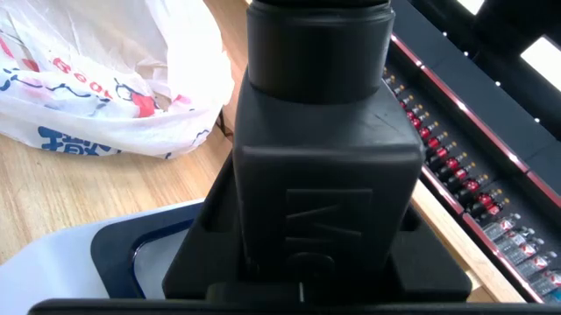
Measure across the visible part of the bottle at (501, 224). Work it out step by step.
Actual span ≈ 19.9 cm
Endpoints: (487, 235), (517, 214)
Apparent span = √((517 − 487)² + (235 − 214)²) = 37 px
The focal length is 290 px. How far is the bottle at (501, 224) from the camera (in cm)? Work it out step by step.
Distance from the camera = focal length × actual span ÷ apparent span = 290 × 19.9 ÷ 37 = 156.0 cm
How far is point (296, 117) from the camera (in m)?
0.06
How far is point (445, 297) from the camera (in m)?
0.07
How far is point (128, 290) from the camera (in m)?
0.10
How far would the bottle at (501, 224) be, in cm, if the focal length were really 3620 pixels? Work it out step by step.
Distance from the camera = focal length × actual span ÷ apparent span = 3620 × 19.9 ÷ 37 = 1947.0 cm
